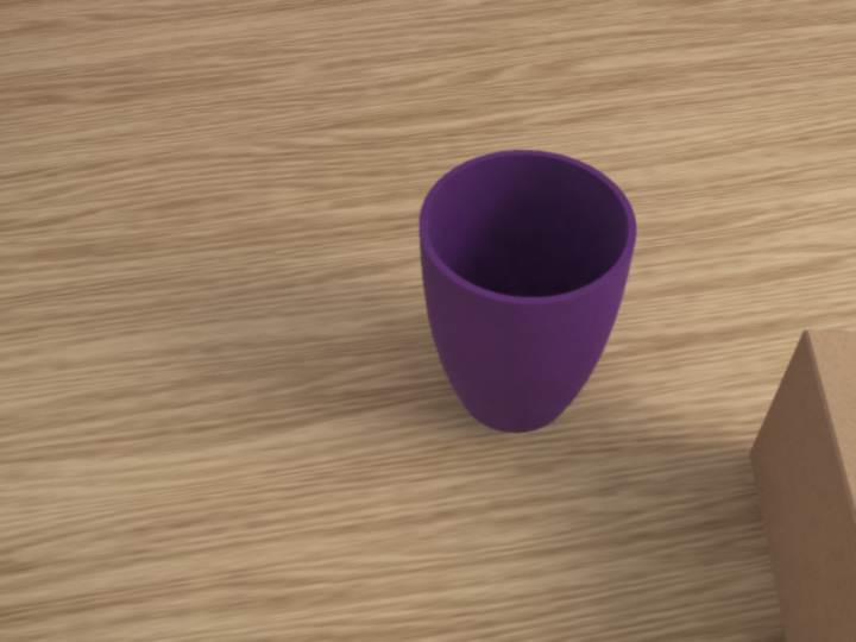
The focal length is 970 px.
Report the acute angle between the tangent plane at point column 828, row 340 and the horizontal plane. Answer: Approx. 0°.
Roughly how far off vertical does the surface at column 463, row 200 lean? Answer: Approx. 1°.
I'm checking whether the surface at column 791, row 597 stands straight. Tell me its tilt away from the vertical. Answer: Approx. 0°.
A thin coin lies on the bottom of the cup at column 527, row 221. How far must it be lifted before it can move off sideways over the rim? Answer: Approx. 3 inches.
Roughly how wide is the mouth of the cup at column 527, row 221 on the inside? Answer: Approx. 2 inches.
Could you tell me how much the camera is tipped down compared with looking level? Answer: Approx. 51°.
